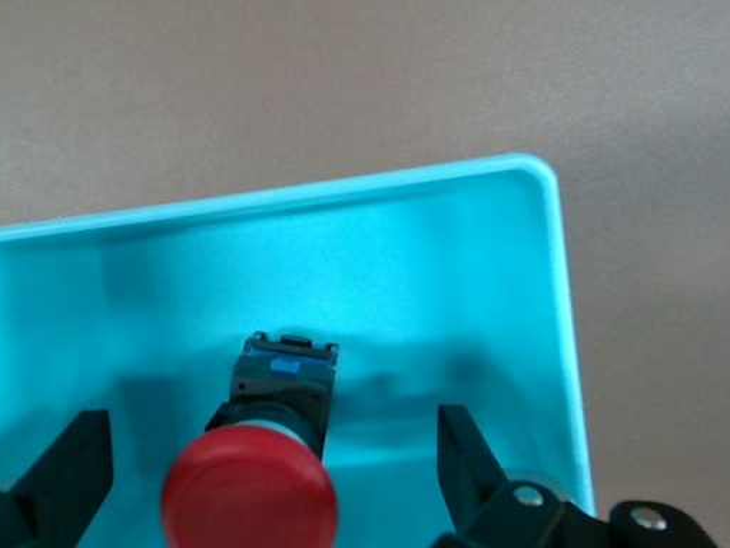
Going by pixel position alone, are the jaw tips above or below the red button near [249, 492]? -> above
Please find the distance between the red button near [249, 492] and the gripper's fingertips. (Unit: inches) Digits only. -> 1.9
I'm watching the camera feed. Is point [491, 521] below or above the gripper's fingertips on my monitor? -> below
